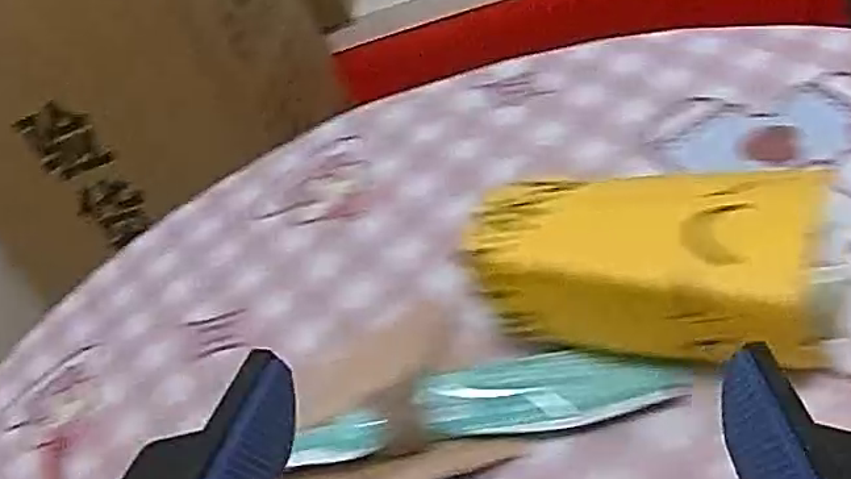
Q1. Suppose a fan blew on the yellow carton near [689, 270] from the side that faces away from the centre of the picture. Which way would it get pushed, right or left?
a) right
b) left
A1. b)

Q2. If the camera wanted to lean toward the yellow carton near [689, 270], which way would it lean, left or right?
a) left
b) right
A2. b)

